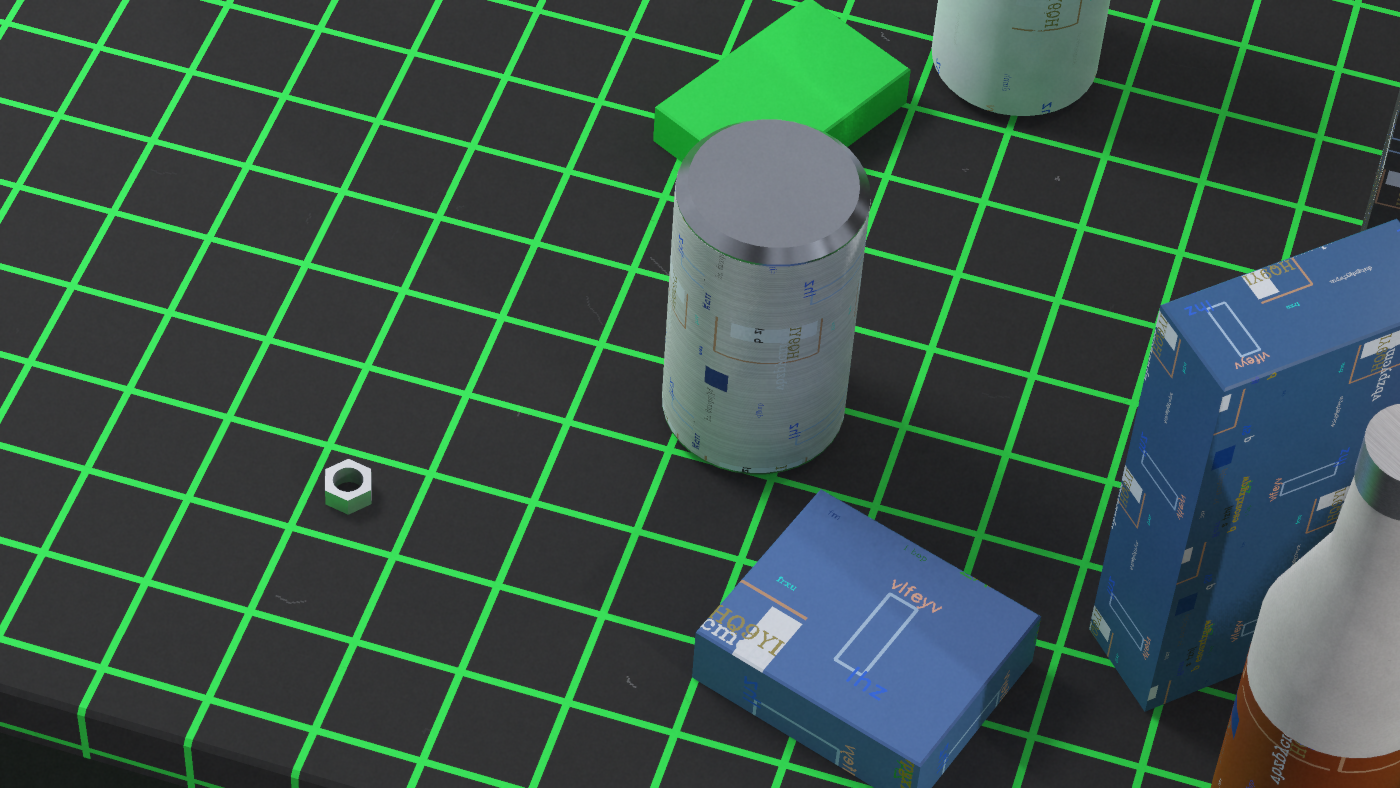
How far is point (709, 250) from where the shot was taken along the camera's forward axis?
125.6 cm

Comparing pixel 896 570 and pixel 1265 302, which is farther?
pixel 896 570

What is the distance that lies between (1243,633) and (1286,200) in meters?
0.227

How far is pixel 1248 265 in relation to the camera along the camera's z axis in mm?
1417

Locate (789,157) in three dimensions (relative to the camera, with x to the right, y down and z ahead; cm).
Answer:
(3.0, -8.0, 127.5)

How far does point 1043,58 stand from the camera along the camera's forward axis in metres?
1.427

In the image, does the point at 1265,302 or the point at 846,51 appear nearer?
the point at 1265,302

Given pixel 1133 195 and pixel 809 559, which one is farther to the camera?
pixel 1133 195

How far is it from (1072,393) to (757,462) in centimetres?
12.5

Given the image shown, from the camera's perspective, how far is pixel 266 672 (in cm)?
128.0

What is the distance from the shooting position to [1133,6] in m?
1.500

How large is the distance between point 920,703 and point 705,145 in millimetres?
202

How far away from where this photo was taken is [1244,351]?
1160 mm

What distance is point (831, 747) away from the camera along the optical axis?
4.139 feet

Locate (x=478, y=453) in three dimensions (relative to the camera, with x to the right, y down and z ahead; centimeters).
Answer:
(-7.9, 2.1, 134.4)

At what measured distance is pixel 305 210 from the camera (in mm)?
1412

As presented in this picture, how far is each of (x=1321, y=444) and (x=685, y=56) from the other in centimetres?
36.7
